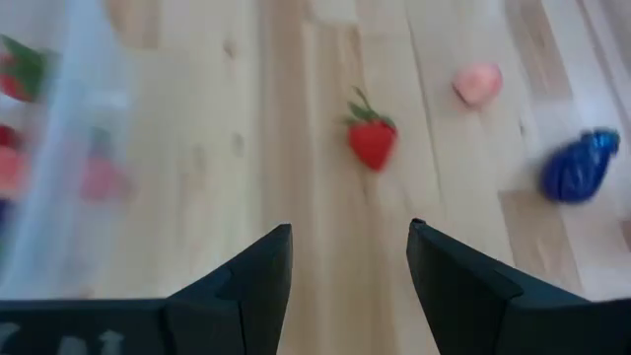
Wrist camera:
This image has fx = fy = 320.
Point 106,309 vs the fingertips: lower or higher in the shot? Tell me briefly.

Point 106,309 is lower in the shot.

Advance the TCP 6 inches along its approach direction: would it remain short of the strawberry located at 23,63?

No.

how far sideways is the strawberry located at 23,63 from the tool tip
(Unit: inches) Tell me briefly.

Something like 7.2 inches to the left.

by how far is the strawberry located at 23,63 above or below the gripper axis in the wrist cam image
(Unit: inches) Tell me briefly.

Approximately 2.2 inches up.

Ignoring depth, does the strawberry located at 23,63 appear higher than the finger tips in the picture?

Yes.

